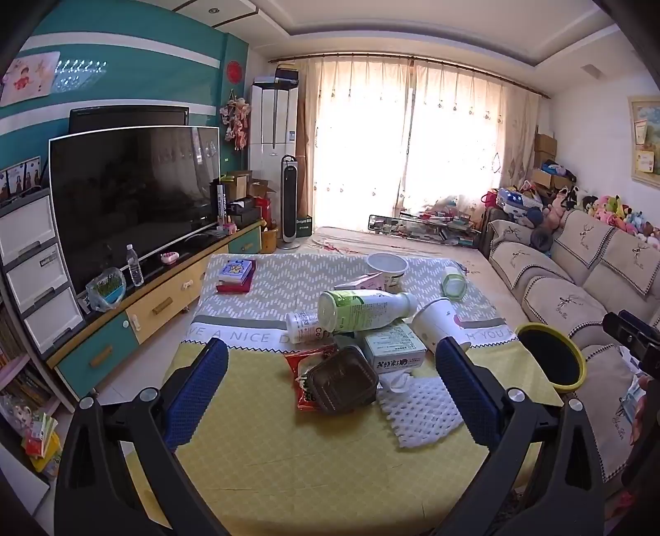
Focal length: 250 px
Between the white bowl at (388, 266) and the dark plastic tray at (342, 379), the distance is 319 mm.
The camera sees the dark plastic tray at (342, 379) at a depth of 279 mm.
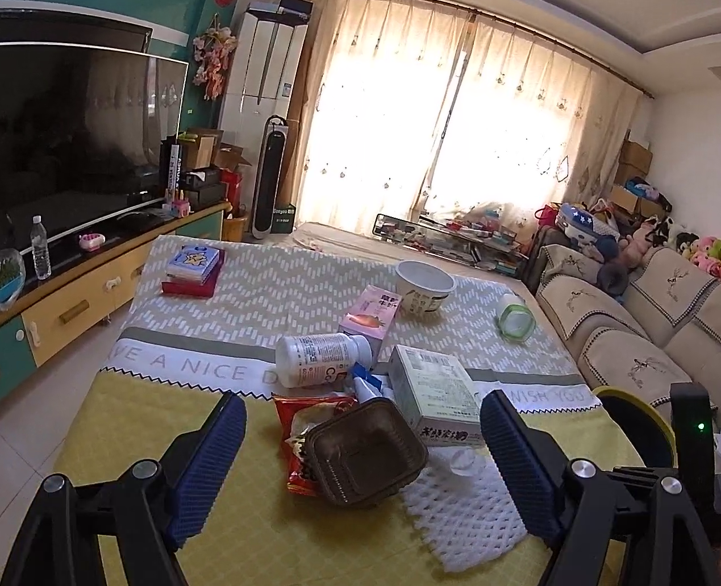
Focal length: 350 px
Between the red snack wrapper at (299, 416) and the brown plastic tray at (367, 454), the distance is 63 mm.
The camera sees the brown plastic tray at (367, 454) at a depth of 227 mm.
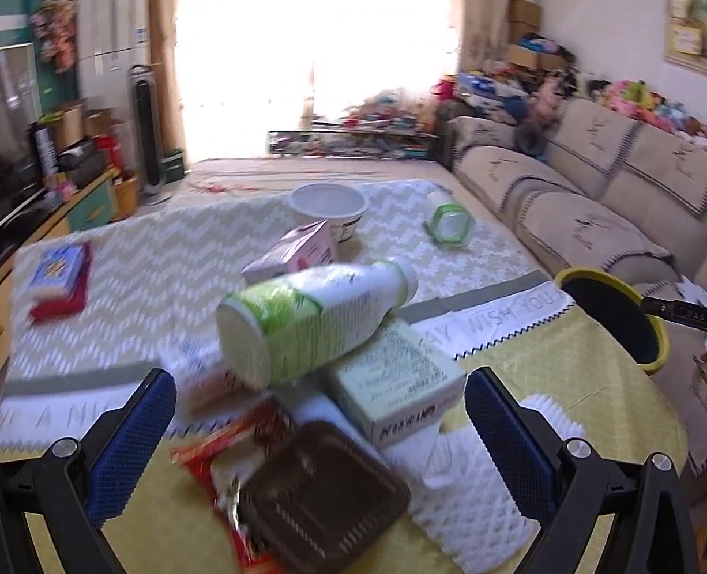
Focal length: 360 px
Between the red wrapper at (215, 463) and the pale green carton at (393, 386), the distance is 120 mm.
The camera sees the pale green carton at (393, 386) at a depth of 217 mm.
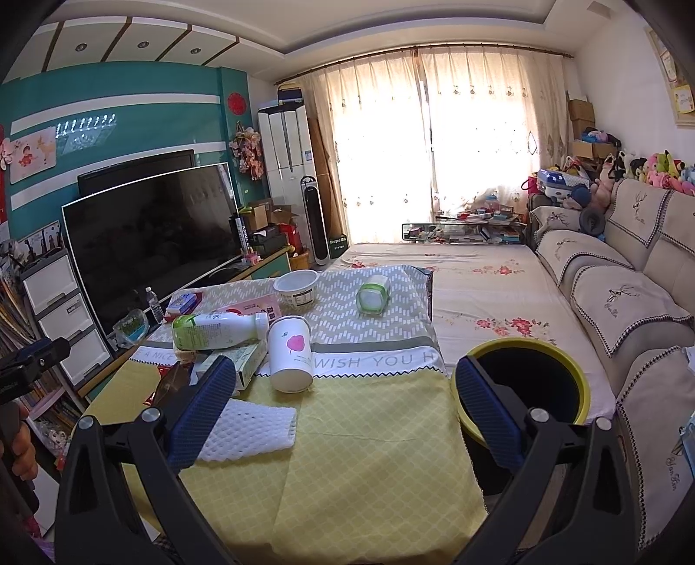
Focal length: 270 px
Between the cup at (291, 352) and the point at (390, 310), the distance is 224 mm.
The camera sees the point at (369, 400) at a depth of 302 mm.
